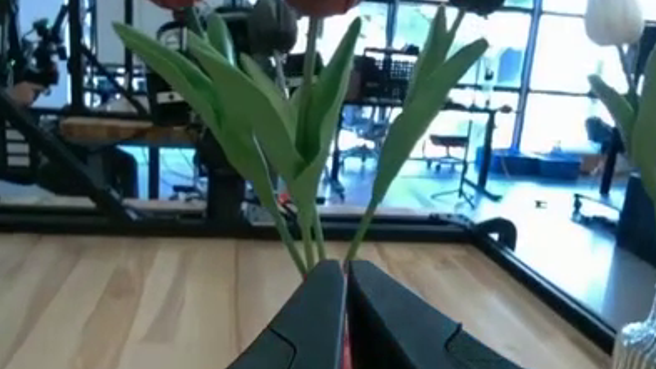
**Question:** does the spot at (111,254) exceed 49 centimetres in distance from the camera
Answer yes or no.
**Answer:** yes

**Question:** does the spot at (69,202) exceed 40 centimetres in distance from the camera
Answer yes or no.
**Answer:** yes

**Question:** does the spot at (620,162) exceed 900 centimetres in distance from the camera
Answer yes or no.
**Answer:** no

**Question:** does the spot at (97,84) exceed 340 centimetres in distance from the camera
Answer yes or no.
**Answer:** no

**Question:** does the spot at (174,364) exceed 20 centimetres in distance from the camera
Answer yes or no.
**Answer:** yes

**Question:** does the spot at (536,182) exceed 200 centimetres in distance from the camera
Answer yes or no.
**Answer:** yes

